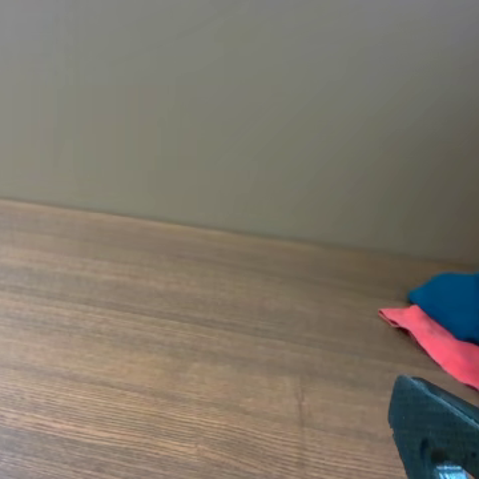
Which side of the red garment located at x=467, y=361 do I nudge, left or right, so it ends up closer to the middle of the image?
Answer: right
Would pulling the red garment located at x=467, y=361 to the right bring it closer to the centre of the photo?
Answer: no
